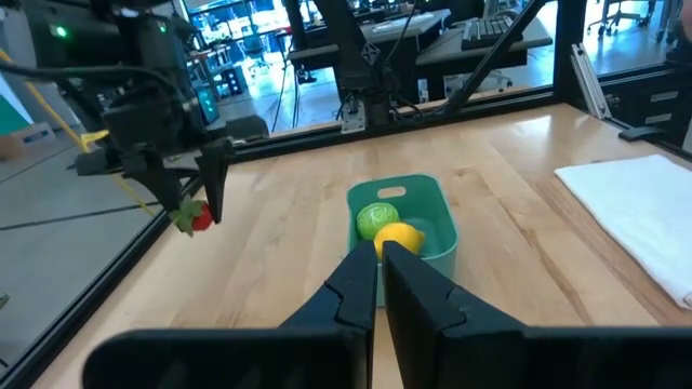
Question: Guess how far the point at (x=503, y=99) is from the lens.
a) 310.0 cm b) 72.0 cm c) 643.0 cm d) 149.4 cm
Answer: b) 72.0 cm

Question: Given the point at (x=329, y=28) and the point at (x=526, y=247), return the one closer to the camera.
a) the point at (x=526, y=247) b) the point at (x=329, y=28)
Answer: a) the point at (x=526, y=247)

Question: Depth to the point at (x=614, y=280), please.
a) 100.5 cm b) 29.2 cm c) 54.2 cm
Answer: b) 29.2 cm

